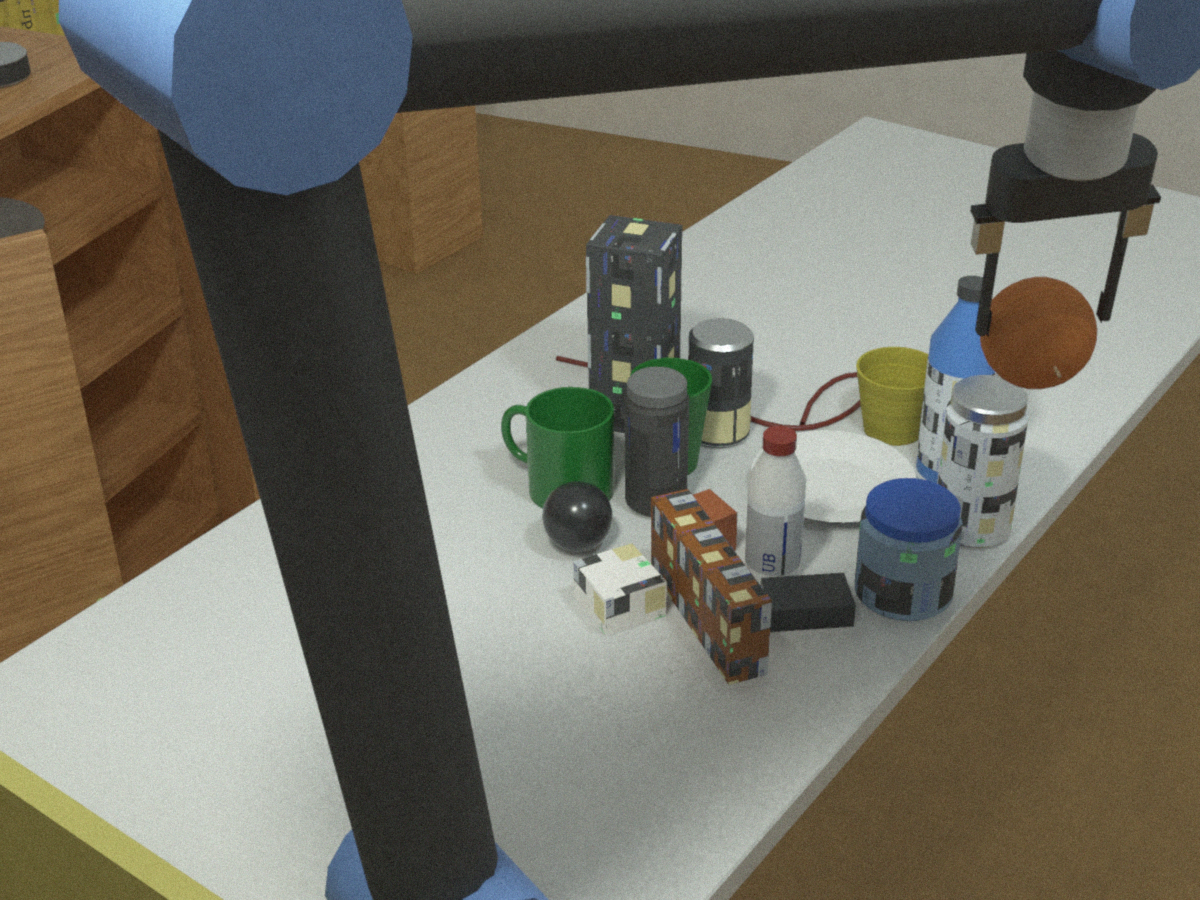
How much distance lies between the jar at x=908, y=549 and the cup at x=892, y=405, point to point? 0.29 meters.
What is the depth value of the cup at x=892, y=405? 1.64 meters.
Which has the larger depth value, the jar at x=908, y=549 or the can at x=728, y=378? The can.
